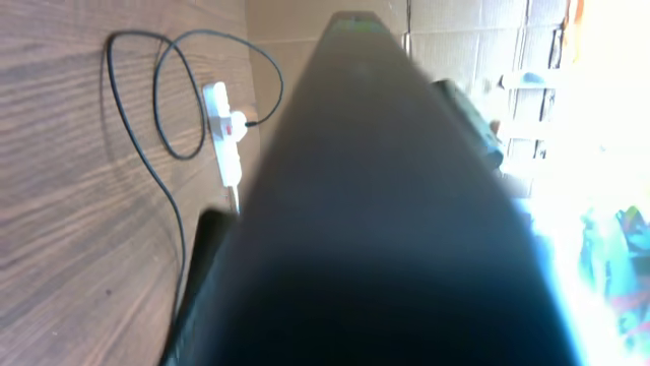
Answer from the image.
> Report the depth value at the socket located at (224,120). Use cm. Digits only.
62.1
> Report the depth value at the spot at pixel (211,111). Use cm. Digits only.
61.6
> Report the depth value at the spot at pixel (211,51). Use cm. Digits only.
65.4
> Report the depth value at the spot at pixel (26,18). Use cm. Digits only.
27.1
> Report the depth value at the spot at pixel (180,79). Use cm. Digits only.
52.1
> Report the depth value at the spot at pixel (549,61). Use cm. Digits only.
90.4
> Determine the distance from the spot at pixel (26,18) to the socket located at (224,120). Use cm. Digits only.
35.5
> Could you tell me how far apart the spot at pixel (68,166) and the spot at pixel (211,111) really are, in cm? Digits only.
33.5
